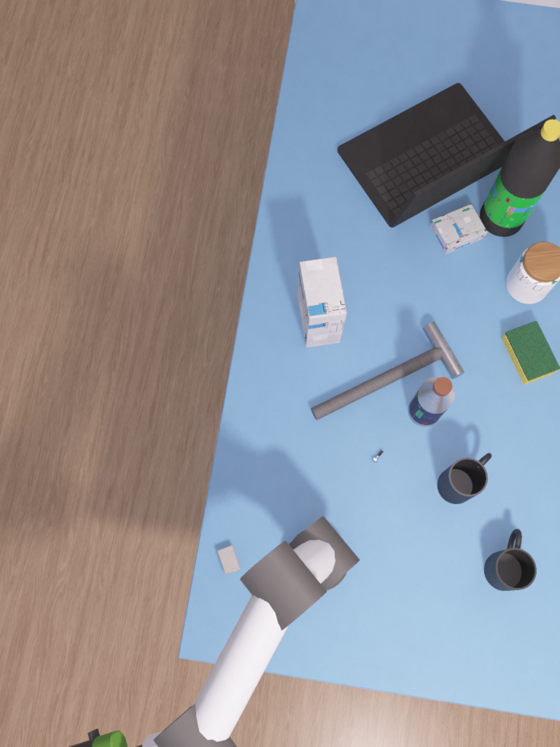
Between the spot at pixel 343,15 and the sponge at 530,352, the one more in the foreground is the sponge at 530,352.
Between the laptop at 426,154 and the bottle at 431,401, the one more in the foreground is the bottle.
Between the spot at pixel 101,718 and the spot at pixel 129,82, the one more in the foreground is the spot at pixel 101,718.
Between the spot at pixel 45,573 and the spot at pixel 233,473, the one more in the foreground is the spot at pixel 233,473.
